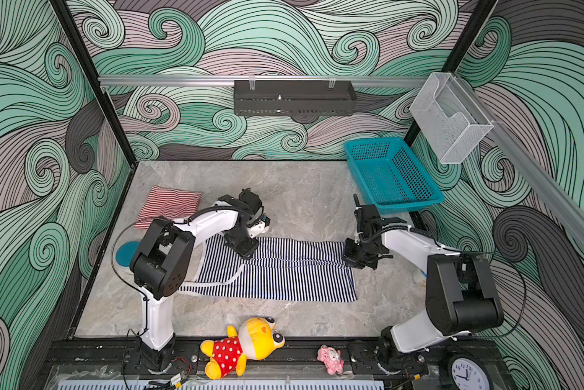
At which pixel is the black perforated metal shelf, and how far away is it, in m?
(256, 97), 0.970 m
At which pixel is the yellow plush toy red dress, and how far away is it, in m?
(258, 336), 0.721 m
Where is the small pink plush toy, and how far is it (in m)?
(331, 357), 0.719 m
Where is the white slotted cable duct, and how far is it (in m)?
(271, 389), 0.710 m
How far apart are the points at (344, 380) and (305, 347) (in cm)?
11.8
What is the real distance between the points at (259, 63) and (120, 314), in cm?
89.6
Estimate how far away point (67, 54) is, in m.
0.845
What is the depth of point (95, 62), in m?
0.935
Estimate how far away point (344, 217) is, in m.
1.047
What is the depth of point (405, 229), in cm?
60.9
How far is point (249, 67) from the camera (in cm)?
95.5
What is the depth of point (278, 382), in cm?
72.2
